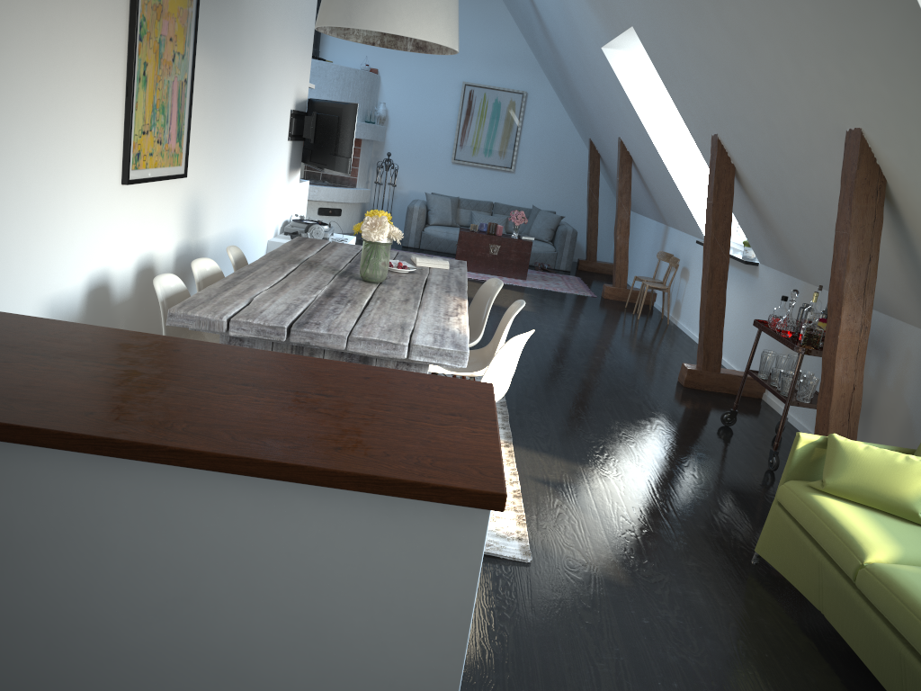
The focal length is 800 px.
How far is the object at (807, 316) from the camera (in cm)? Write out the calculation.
Edges: (818, 287), (802, 345)
True size ≈ 35.4 cm
Size in the image = √((818 − 802)² + (345 − 287)²) = 60 px
Distance from the camera = focal length × true size ÷ size in the image = 800 × 35.4 ÷ 60 = 472.0 cm
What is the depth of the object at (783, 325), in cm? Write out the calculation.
Edges: (767, 325), (795, 325)
True size ≈ 17.2 cm
Size in the image = 795 − 767 = 28 px
Distance from the camera = focal length × true size ÷ size in the image = 800 × 17.2 ÷ 28 = 491.4 cm
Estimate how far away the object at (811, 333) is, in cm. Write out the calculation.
Edges: (816, 311), (808, 350)
True size ≈ 22.2 cm
Size in the image = √((816 − 808)² + (350 − 311)²) = 40 px
Distance from the camera = focal length × true size ÷ size in the image = 800 × 22.2 ÷ 40 = 444.0 cm
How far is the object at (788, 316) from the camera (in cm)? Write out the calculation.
Edges: (798, 290), (778, 333)
True size ≈ 28.0 cm
Size in the image = √((798 − 778)² + (333 − 290)²) = 47 px
Distance from the camera = focal length × true size ÷ size in the image = 800 × 28.0 ÷ 47 = 476.6 cm
